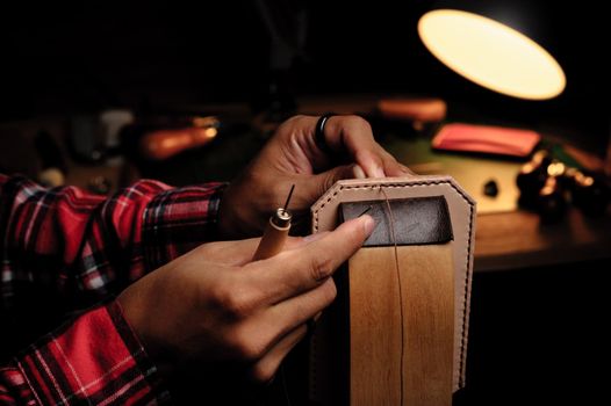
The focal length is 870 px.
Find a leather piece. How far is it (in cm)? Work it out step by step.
Position in the image: (459, 247)
Edges: (399, 178), (454, 389)
Apparent span = √((454 − 399)² + (389 − 178)²) = 218 px
Physical span ≈ 14.9 cm
Distance = focal length × physical span ÷ apparent span = 870 × 14.9 ÷ 218 = 59.5 cm
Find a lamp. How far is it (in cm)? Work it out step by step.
Position in the image: (491, 53)
Edges: (419, 20), (563, 88)
Apparent span = √((563 − 419)² + (88 − 20)²) = 159 px
Physical span ≈ 17.4 cm
Distance = focal length × physical span ÷ apparent span = 870 × 17.4 ÷ 159 = 95.2 cm
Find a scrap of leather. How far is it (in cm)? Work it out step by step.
Position in the image: (404, 220)
Edges: (340, 216), (451, 224)
Apparent span = √((451 − 340)² + (224 − 216)²) = 111 px
Physical span ≈ 7.4 cm
Distance = focal length × physical span ÷ apparent span = 870 × 7.4 ÷ 111 = 58.0 cm
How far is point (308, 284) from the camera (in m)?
0.581
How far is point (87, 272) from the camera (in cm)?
78.9
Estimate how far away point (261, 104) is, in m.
1.278
